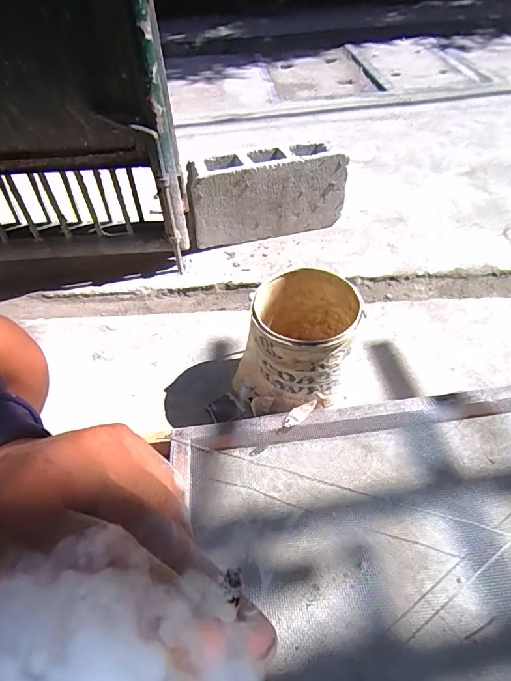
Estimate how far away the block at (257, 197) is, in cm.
106.2
